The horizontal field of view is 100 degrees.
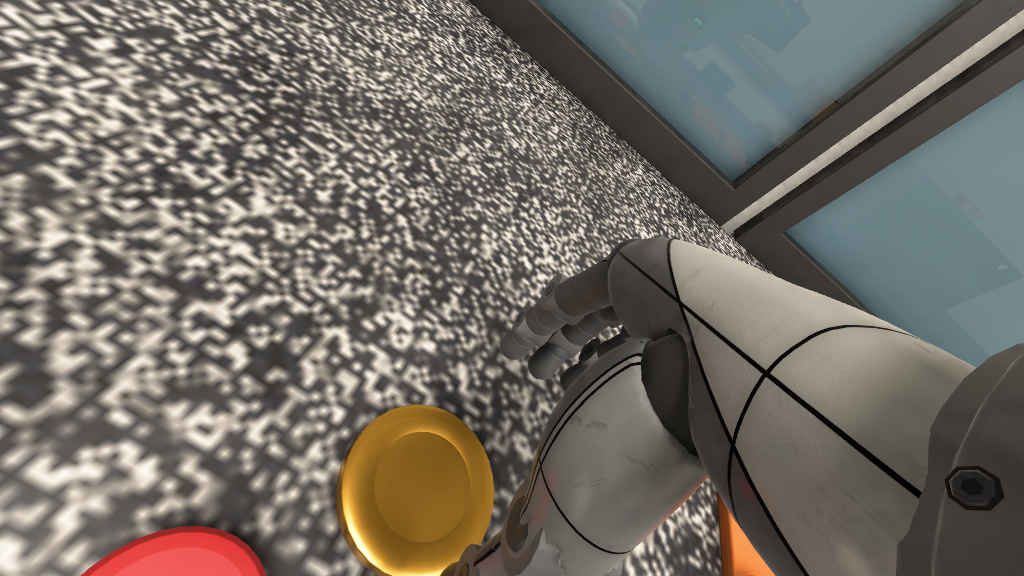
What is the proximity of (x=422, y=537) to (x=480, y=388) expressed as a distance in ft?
0.262

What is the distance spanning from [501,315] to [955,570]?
241 millimetres

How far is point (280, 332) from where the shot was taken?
7.50 inches

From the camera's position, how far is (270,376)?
0.586ft

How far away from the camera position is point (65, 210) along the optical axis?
169 mm

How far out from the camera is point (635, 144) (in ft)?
1.955

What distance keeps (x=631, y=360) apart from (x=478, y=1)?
1.967 feet

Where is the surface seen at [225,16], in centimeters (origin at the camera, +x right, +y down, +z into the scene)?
(-18.7, -17.7, 28.0)

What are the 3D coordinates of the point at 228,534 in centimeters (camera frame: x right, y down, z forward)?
(-8.7, 7.6, 13.2)

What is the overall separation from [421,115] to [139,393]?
270mm

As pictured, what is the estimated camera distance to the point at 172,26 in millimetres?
250

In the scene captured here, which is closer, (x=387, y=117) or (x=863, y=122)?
(x=387, y=117)

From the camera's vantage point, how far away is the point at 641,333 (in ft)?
0.337

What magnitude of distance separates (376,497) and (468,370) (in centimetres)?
8.2

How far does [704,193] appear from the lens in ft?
1.999

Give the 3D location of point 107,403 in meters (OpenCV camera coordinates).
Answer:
(-0.137, 0.039, 0.145)

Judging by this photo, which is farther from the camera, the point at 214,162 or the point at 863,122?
the point at 863,122

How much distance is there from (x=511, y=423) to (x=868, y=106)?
56.4cm

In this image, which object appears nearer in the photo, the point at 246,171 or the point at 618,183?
the point at 246,171

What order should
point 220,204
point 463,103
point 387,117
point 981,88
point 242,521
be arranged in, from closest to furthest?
1. point 242,521
2. point 220,204
3. point 387,117
4. point 463,103
5. point 981,88

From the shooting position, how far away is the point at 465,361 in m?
0.239

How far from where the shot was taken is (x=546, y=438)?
0.314ft

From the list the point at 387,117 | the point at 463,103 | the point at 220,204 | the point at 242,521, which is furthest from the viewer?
the point at 463,103
